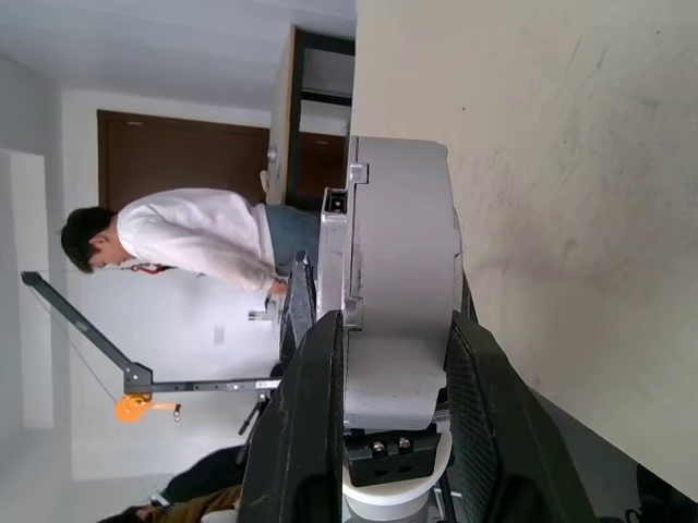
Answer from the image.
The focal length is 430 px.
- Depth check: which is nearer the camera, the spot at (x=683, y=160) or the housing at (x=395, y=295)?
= housing at (x=395, y=295)
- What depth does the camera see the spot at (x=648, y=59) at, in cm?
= 17.8
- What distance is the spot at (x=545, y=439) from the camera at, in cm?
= 6.5
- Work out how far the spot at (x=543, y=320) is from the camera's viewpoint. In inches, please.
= 9.3
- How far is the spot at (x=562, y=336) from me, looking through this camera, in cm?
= 22.3
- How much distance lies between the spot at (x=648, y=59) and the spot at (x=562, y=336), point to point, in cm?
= 13.1
